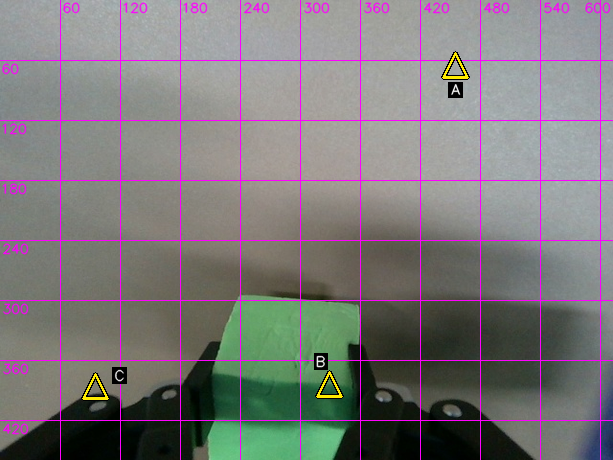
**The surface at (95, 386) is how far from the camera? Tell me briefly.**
The surface at (95, 386) lies at roughly 9.0 in from the camera.

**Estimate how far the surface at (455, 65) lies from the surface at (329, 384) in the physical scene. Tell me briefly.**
The distance of the surface at (329, 384) from the surface at (455, 65) is about 6.0 in.

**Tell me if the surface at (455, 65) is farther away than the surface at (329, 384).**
Yes

